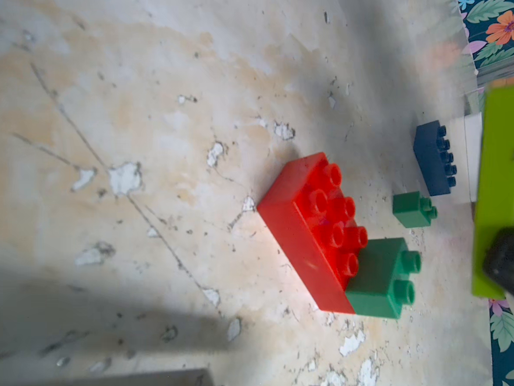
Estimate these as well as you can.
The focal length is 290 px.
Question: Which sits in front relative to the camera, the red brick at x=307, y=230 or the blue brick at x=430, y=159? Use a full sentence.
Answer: Of the red brick at x=307, y=230 and the blue brick at x=430, y=159, nearest the camera position is the red brick.

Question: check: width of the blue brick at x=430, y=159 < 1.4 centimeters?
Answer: no

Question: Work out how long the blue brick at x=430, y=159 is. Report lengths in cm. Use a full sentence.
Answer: The real-world length of the blue brick at x=430, y=159 comes to approximately 7.2 centimeters.

